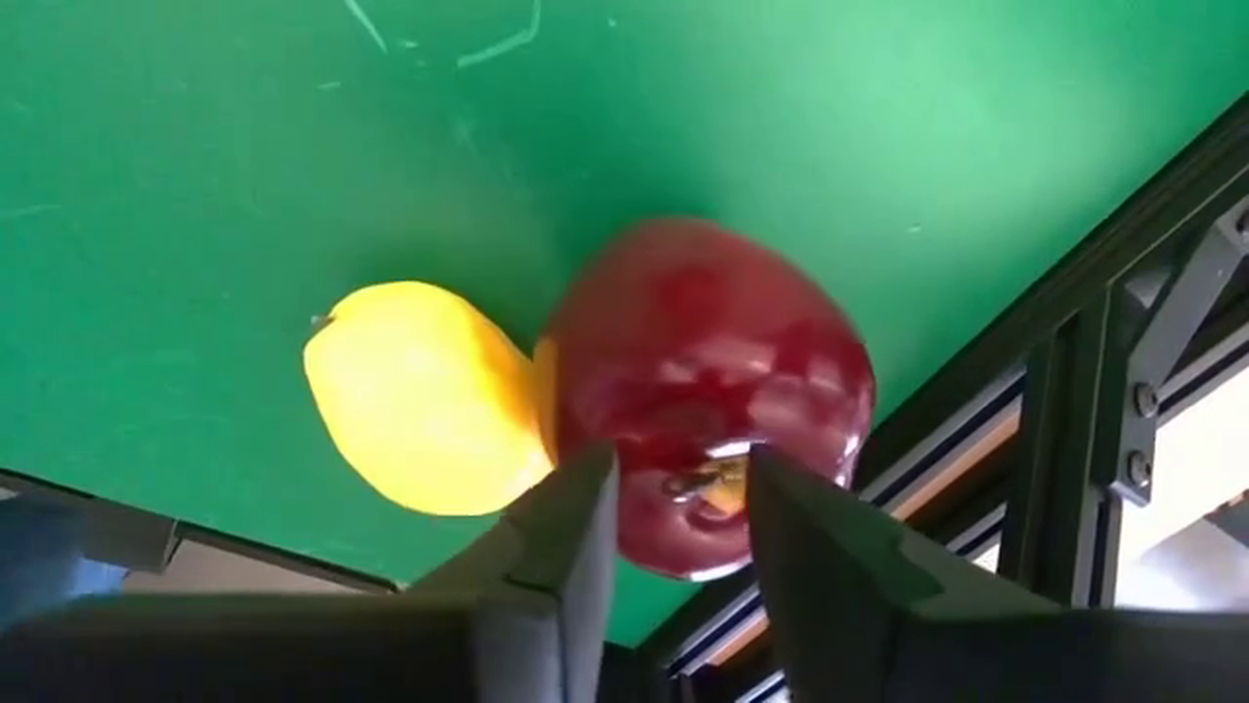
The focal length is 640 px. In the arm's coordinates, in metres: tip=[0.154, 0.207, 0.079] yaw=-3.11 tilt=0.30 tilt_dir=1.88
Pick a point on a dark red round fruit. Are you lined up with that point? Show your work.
Dark red round fruit: at (707, 391)
Where the gripper would land: (687, 456)
Error right in the image ≈ 0.004 m
Error up in the image ≈ 0.008 m
Image right, in the arm's axes = (cos(yaw), sin(yaw)) = (cos(-3.11), sin(-3.11)) = (-1.000, -0.032)
Image up, in the arm's axes = (-sin(yaw), cos(yaw)) = (0.032, -1.000)
Move = error right × image right + error up × image up = 0.004 × (-1.000, -0.032) + 0.008 × (0.032, -1.000) = (-0.004, -0.008) m
Target = tip + move = (0.154, 0.207) + (-0.004, -0.008) = (0.150, 0.199) m
Length of the move = √((-0.004)² + (-0.008)²) = 0.009 m
Lined up (within 0.02 m)? 0.009 < 0.02, so yes
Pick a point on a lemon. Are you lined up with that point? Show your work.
Lemon: at (422, 399)
Where the gripper would land: (687, 456)
Error right in the image ≈ -0.055 m
Error up in the image ≈ -0.016 m (as if seen from straight overhead; perspective puts the point's pixel above the landing spot)
Image right, in the arm's axes = (cos(yaw), sin(yaw)) = (cos(-3.11), sin(-3.11)) = (-1.000, -0.032)
Image up, in the arm's axes = (-sin(yaw), cos(yaw)) = (0.032, -1.000)
Move = error right × image right + error up × image up = -0.055 × (-1.000, -0.032) + (-0.016) × (0.032, -1.000) = (0.054, 0.018) m
Target = tip + move = (0.154, 0.207) + (0.054, 0.018) = (0.208, 0.225) m
Length of the move = √(0.054² + 0.018²) = 0.057 m
Lined up (within 0.02 m)? 0.057 ≥ 0.02, so no
